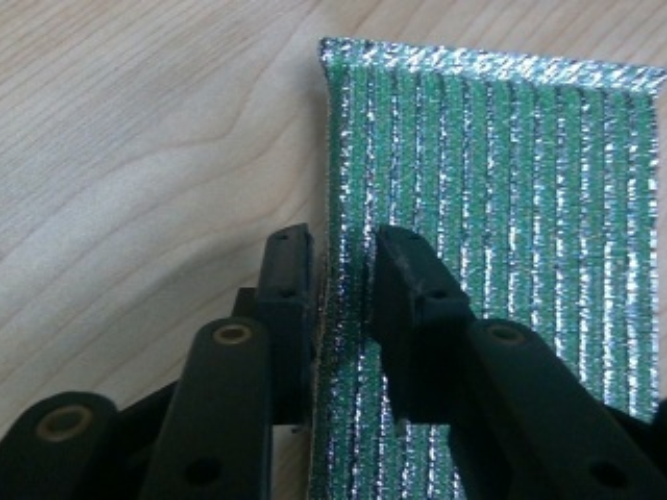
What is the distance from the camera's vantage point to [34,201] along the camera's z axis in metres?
0.113

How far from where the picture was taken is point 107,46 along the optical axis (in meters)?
0.119

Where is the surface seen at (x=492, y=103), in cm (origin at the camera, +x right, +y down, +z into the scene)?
(3.9, -3.6, 11.5)

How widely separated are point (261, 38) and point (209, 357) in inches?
3.85

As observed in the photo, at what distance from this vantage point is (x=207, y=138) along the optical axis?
122 millimetres

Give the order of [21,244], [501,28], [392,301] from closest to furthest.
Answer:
1. [392,301]
2. [21,244]
3. [501,28]

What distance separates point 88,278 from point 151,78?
57 mm

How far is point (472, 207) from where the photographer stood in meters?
0.111

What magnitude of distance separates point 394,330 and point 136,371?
7.1cm

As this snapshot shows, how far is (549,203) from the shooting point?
114mm

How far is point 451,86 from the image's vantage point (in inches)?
4.46

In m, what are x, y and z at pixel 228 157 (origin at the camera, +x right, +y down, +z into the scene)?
(-0.029, -0.025, 0.122)

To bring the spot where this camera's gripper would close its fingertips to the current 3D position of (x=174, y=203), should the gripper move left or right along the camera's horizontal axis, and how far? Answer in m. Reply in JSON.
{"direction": "left", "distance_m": 0.044}

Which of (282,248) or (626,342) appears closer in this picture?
(282,248)

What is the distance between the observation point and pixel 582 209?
0.379 ft

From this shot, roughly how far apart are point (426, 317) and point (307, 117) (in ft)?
0.246

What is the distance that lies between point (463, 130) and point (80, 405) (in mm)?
99

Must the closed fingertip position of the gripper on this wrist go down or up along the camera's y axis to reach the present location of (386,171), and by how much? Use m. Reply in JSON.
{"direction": "up", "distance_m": 0.026}

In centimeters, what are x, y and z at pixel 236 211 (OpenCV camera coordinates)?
(-2.6, -1.0, 12.2)

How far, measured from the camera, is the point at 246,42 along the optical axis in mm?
126

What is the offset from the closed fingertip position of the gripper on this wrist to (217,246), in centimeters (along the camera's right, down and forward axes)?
(-3.2, -0.8, 0.6)

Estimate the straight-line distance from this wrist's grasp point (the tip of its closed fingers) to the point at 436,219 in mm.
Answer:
28

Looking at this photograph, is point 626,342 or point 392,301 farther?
point 626,342

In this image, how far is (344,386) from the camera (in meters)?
0.100

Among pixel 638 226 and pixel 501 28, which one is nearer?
pixel 638 226

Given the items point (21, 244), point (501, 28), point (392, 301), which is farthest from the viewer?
point (501, 28)
